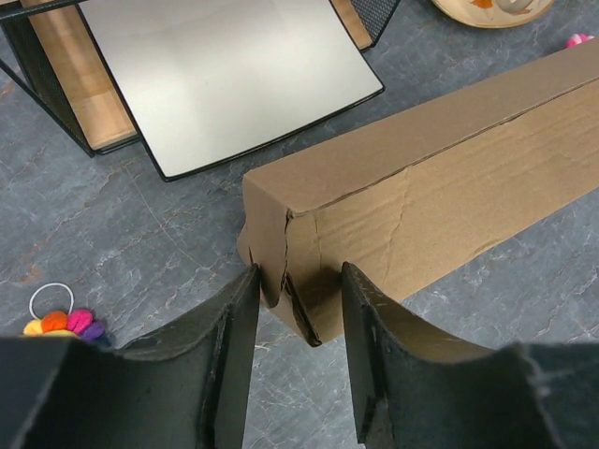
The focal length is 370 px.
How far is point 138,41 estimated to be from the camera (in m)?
0.31

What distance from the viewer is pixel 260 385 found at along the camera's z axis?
309 mm

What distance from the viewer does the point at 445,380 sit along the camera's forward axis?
47 millimetres

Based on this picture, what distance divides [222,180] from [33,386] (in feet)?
1.02

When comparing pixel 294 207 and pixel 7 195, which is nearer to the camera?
pixel 294 207

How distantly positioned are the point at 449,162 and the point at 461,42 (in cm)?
32.9

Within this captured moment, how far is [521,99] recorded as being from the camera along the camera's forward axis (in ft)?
0.60

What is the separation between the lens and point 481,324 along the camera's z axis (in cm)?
35.7

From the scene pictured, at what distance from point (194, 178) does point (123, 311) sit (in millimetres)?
127

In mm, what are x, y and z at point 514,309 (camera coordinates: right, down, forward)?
(210, 84, 366)

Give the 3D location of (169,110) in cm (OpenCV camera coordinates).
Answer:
(-11.2, -9.6, 30.4)

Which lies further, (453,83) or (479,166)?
(453,83)

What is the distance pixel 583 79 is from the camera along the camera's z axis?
0.621 ft

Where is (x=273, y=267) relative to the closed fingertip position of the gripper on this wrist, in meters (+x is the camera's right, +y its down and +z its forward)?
(-0.011, -0.001, 0.004)

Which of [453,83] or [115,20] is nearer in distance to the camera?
[115,20]

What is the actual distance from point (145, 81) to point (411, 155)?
0.818 feet

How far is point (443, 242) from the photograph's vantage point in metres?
0.17

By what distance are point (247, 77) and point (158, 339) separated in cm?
29.5

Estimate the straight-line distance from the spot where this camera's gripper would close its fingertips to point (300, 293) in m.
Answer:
0.009

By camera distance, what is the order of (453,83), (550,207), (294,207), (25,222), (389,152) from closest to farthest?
(294,207) → (389,152) → (550,207) → (25,222) → (453,83)

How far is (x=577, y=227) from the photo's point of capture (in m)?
0.40

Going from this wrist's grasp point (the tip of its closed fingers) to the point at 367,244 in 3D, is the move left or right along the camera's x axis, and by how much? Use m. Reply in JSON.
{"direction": "right", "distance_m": 0.028}

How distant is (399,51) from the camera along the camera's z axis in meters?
0.39

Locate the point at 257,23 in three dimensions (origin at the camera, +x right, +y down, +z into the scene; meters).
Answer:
(-0.044, -0.188, 0.339)

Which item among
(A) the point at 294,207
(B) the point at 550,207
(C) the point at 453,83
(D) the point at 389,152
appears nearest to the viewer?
(A) the point at 294,207

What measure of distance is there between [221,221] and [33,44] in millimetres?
197

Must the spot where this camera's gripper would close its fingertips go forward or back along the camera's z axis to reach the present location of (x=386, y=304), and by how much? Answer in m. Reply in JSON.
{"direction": "back", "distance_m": 0.049}
